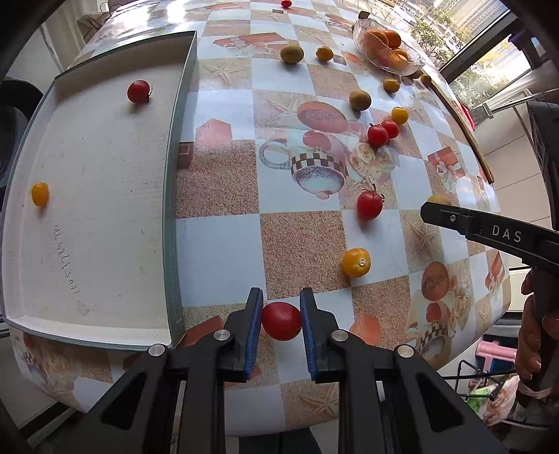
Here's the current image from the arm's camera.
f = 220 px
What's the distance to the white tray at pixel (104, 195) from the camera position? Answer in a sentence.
The depth of the white tray at pixel (104, 195) is 4.9 inches.
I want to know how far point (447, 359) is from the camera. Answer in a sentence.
In this image, the depth of point (447, 359) is roughly 6.7 inches.
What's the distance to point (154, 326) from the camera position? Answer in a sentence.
The camera is separated from point (154, 326) by 4.8 inches.
